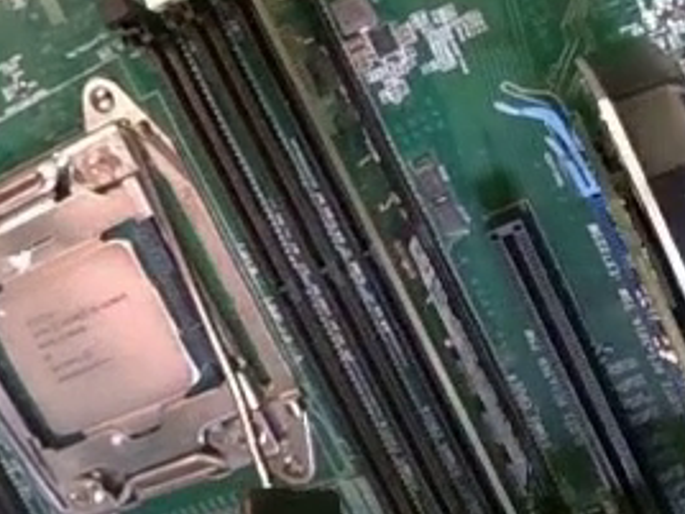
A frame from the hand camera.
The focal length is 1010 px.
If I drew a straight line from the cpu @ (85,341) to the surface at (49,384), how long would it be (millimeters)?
Roughly 16 mm
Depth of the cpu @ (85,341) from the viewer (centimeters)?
Roughly 22.7 cm
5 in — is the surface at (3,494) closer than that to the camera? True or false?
False
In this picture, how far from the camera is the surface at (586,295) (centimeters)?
Roughly 21.4 cm
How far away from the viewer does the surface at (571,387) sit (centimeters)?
Roughly 21.4 cm
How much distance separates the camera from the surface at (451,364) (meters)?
Roughly 0.218 m
